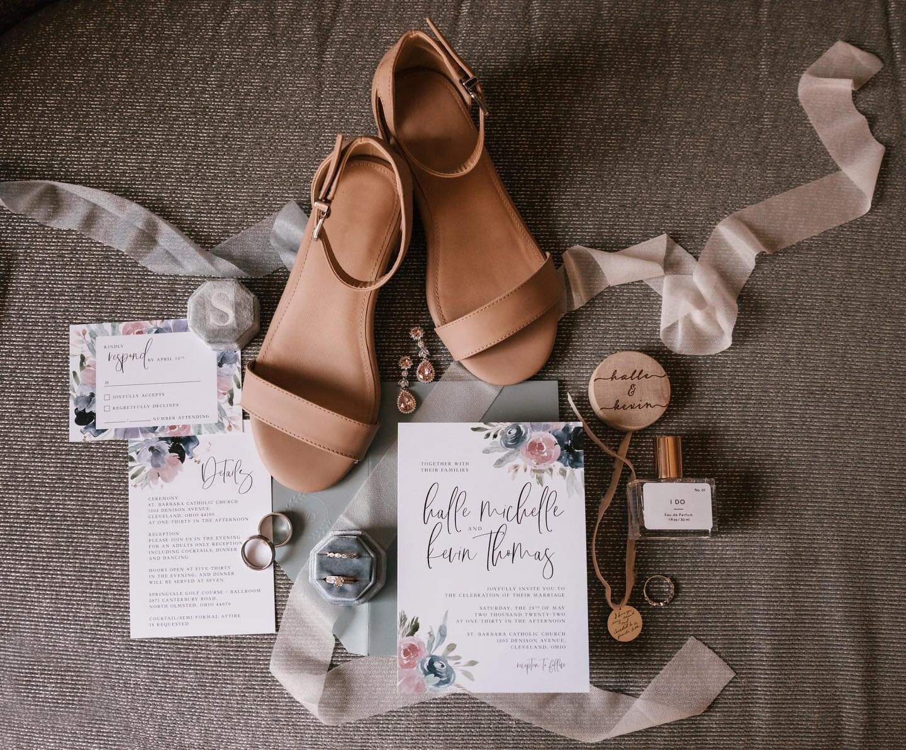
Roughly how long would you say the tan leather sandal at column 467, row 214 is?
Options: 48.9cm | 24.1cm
24.1cm
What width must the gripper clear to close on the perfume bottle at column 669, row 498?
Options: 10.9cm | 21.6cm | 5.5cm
5.5cm
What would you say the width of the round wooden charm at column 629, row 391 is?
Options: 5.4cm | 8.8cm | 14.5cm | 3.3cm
5.4cm
